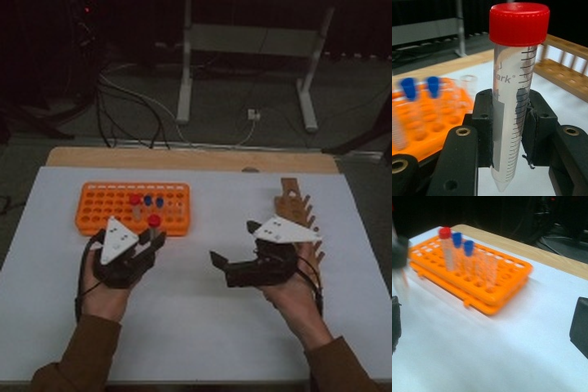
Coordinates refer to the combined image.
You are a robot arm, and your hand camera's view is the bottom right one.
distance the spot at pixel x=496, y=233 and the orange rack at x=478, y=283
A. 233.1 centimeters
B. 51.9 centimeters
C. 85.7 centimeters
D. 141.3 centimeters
D.
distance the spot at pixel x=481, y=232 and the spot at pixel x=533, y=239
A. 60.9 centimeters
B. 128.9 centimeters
B.
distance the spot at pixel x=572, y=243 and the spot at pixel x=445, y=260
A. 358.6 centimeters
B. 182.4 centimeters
B.
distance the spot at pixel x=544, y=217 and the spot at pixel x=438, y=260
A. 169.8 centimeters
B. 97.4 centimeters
A.
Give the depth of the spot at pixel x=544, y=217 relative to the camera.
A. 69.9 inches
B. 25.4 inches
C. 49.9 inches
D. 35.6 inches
A.
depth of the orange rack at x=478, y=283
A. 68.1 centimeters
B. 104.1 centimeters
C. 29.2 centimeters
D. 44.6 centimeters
C.
